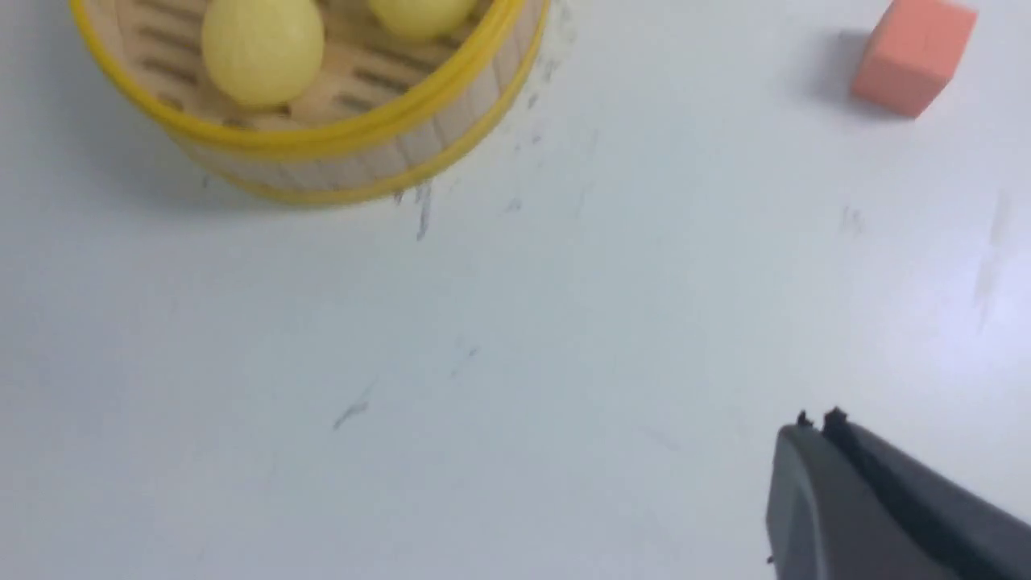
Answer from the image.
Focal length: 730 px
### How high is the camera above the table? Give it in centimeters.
~33.7 centimetres

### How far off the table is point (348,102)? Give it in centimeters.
~3.3 centimetres

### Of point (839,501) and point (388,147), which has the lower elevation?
Point (388,147)

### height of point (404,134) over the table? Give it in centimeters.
~5.1 centimetres

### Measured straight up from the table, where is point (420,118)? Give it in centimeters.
~5.7 centimetres

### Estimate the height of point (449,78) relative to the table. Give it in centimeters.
~6.6 centimetres

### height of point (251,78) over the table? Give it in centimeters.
~5.8 centimetres

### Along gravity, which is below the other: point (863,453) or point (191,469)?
Point (191,469)

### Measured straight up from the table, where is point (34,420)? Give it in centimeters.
~0.0 centimetres

